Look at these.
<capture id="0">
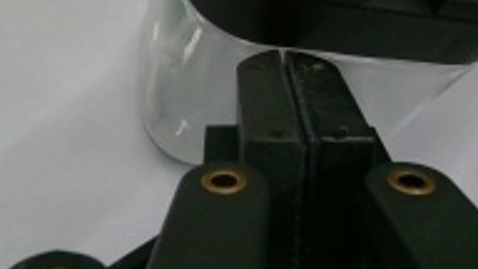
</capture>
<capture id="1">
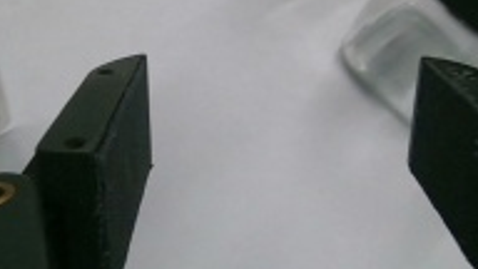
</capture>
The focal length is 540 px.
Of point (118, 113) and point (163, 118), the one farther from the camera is point (163, 118).
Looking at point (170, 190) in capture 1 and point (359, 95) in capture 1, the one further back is point (359, 95) in capture 1.
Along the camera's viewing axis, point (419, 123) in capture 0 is 18.7 centimetres out.
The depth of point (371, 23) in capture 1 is 23.9 centimetres.
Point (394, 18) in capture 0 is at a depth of 9.5 centimetres.
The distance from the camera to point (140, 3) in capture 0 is 18.1 centimetres.
